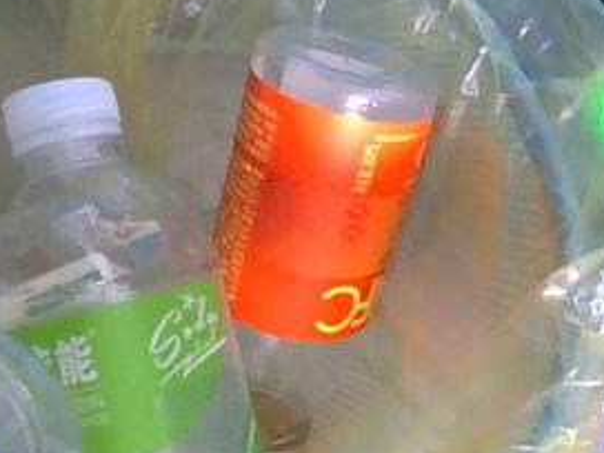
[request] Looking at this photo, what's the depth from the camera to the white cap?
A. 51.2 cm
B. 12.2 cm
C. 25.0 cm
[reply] C. 25.0 cm
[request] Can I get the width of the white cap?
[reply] 1.7 cm
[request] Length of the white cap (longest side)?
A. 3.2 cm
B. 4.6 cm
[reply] A. 3.2 cm
